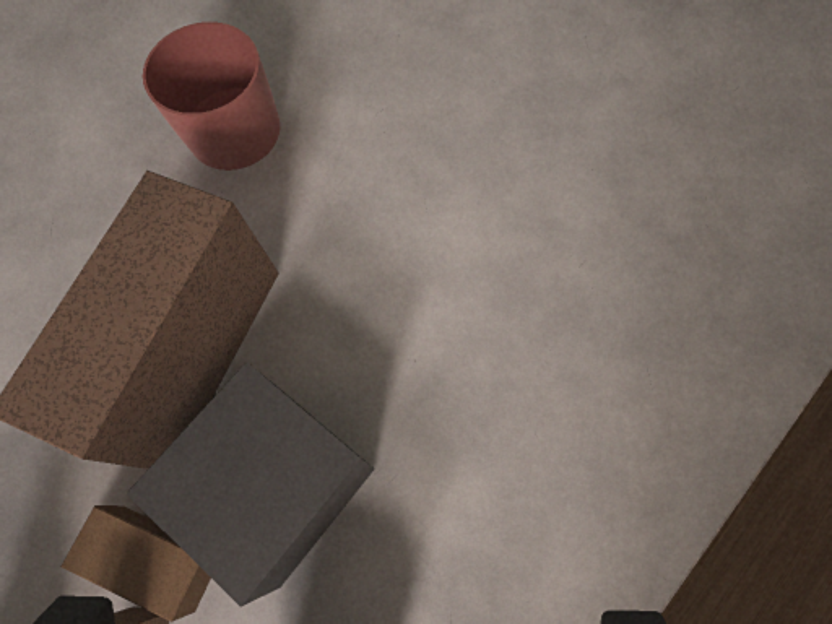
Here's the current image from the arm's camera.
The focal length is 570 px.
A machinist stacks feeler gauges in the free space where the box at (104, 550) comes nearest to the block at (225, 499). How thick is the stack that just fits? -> About 7 mm.
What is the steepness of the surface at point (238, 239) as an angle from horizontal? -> About 90 deg.
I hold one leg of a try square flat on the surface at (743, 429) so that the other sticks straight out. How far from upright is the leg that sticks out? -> About 0 deg.
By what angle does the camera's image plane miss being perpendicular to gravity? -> About 19 deg.
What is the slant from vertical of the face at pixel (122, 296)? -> About 90 deg.
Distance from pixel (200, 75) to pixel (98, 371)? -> About 241 mm.
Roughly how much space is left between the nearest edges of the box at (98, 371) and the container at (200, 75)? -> About 58 mm.
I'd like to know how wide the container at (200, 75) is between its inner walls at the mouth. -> About 70 mm.
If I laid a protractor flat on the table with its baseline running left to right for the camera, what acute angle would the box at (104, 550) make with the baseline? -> About 22 deg.
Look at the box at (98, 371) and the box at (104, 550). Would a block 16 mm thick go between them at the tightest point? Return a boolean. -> True
